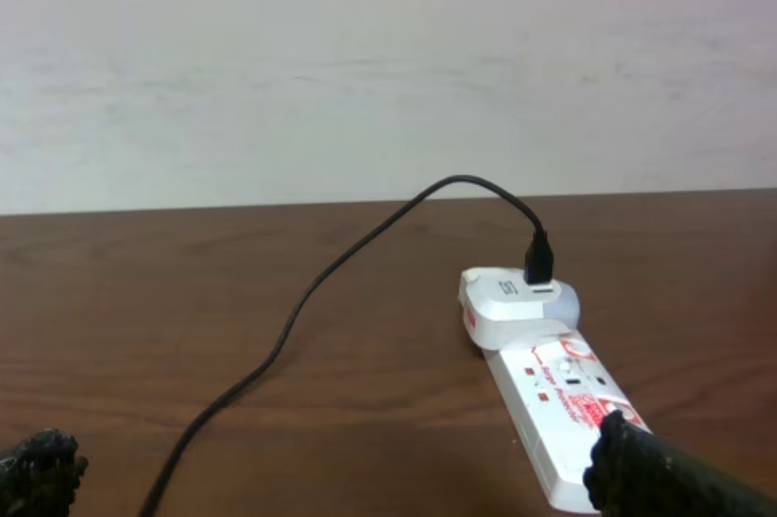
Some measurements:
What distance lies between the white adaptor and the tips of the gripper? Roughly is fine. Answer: about 10 in
